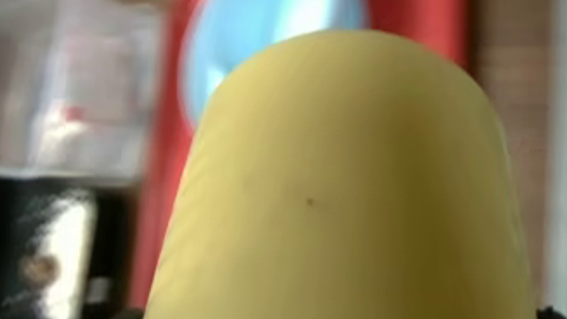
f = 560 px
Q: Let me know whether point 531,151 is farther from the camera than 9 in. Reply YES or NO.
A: YES
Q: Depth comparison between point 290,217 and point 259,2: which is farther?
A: point 259,2
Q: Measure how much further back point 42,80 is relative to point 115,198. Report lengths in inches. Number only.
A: 6.6
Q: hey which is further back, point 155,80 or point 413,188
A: point 155,80
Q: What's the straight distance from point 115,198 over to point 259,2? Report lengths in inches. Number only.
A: 9.5
